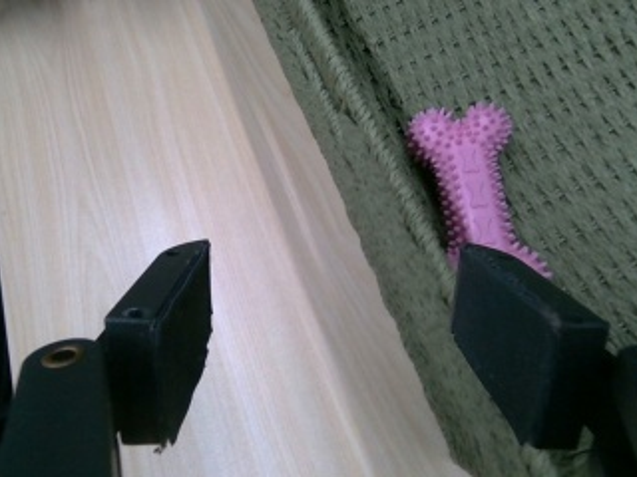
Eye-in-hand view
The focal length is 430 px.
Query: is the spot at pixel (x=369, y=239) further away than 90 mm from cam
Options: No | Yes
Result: Yes
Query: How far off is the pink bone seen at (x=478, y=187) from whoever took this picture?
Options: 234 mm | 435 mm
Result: 234 mm
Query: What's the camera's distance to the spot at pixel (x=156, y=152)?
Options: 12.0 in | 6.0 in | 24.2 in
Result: 12.0 in
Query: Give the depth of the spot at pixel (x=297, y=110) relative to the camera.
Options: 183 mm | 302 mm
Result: 302 mm
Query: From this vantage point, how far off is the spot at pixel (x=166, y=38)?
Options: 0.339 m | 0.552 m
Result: 0.339 m
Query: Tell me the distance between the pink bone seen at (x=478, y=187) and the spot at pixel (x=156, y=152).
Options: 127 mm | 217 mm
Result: 217 mm
